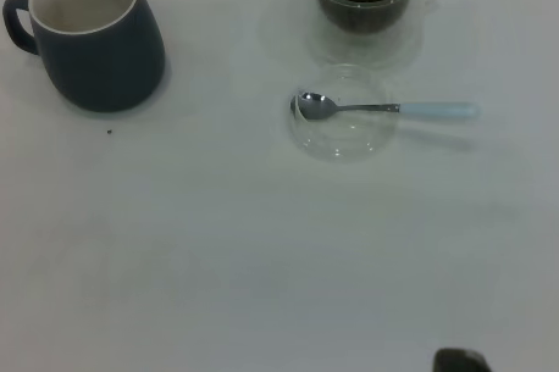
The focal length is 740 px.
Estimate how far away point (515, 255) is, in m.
0.524
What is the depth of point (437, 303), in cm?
50.8
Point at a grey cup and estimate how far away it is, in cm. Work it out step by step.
Location: (93, 38)
Edge pixels: (44, 65), (151, 11)
Apparent span = √((151 - 44)² + (65 - 11)²) = 120 px
Physical span ≈ 9.2 cm
Distance = focal length · physical span / apparent span = 740 · 9.2 / 120 = 56.7 cm
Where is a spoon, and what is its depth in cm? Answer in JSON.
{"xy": [388, 109], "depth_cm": 59.6}
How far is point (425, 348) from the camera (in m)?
0.492
